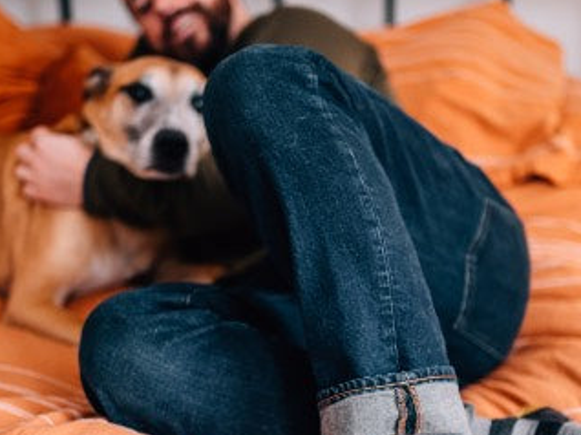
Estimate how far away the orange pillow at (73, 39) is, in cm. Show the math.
Endpoints: (28, 27), (132, 49)
True size: about 26.5 cm
Size in the image = sqrt((132 - 28)^2 + (49 - 27)^2) = 106 px
Focal length: about 830 px
Distance from the camera = focal length * true size / size in the image = 830 * 26.5 / 106 = 207.5 cm
